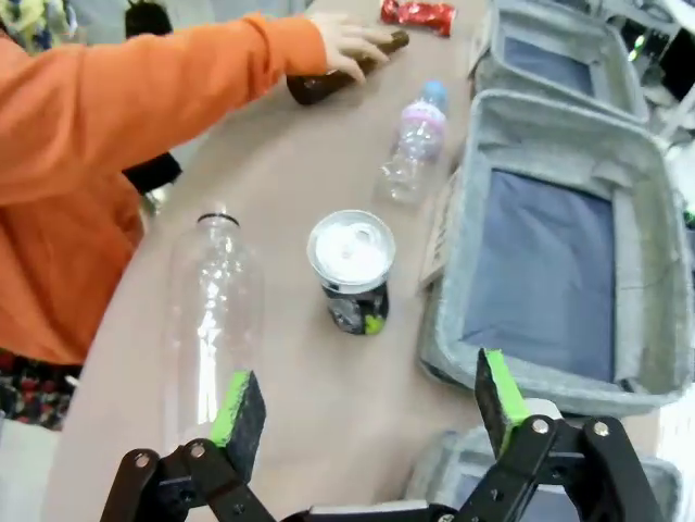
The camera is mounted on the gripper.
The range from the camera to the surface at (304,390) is 334 mm.
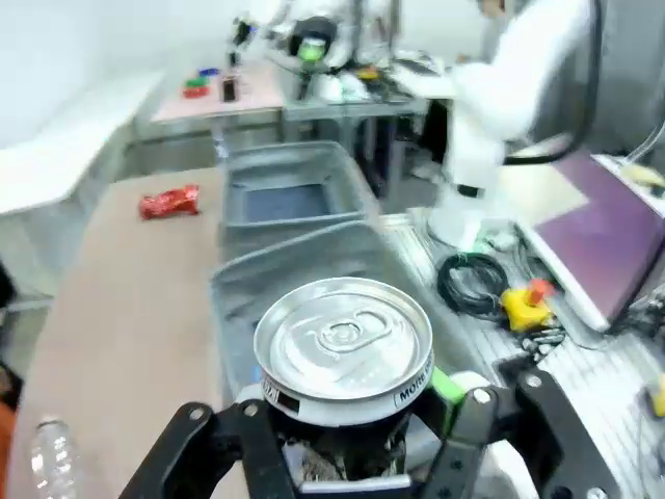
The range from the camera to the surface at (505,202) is 896 mm.
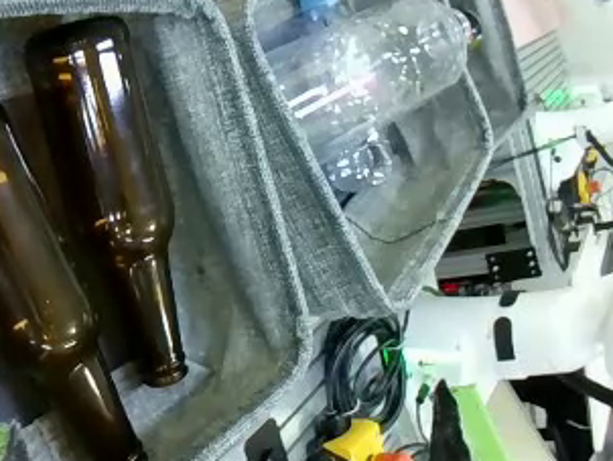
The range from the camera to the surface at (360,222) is 583 mm.
